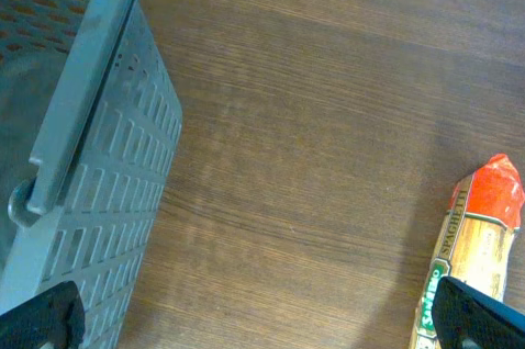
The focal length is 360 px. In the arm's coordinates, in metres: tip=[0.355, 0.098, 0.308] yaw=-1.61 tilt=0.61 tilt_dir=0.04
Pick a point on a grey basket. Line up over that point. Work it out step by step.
Grey basket: pixel (37, 78)
Going straight down, the gripper lands at: (274, 244)
Offset right in the image ~ -0.284 m
Offset up in the image ~ 0.192 m
Image right, in the arm's axes = (cos(yaw), sin(yaw)) = (cos(-1.61), sin(-1.61)) = (-0.039, -0.999)
Image up, in the arm's axes = (-sin(yaw), cos(yaw)) = (0.999, -0.039)
Move = offset right * image right + offset up * image up = -0.284 * (-0.039, -0.999) + 0.192 * (0.999, -0.039) = (0.203, 0.276) m
Goal = tip + move = (0.355, 0.098) + (0.203, 0.276) = (0.558, 0.374) m
Length of the move = sqrt(0.203**2 + 0.276**2) = 0.343 m
Already lined up (within 0.02 m)? 0.343 >= 0.02, so no
